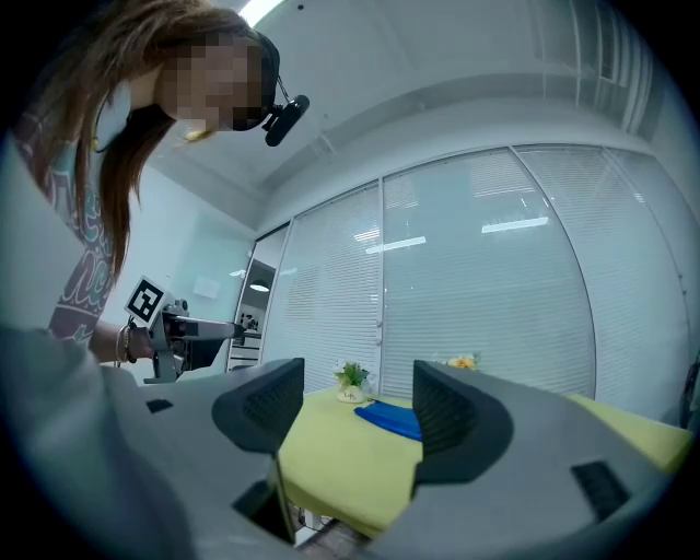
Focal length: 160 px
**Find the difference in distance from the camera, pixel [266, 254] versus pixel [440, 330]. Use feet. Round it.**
5

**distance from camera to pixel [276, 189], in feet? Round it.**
8

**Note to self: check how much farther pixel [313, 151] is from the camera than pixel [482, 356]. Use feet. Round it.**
5

